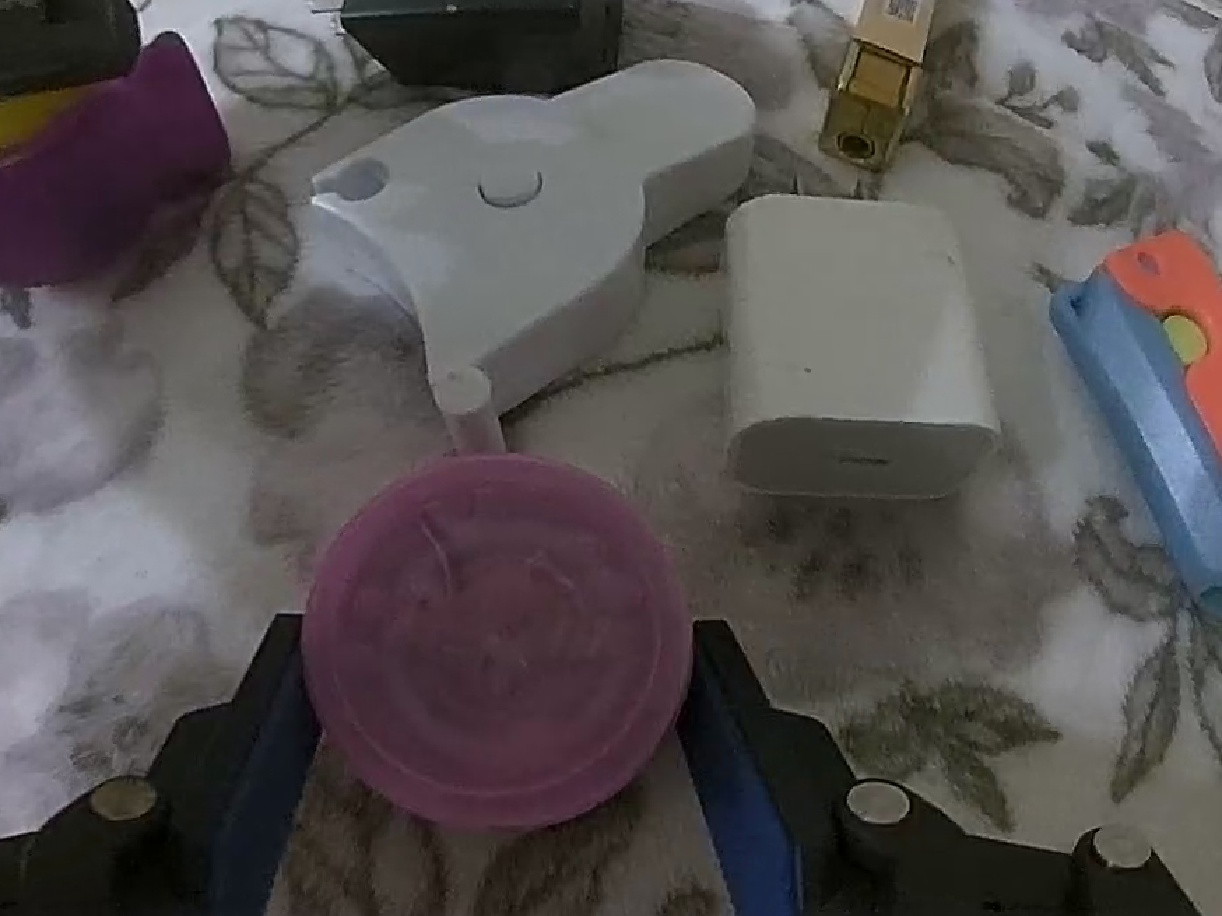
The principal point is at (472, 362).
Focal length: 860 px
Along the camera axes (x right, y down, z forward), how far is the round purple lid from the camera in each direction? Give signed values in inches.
(0.0, 1.0, 4.1)

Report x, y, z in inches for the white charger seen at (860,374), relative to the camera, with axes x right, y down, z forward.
(2.0, -0.2, 4.4)

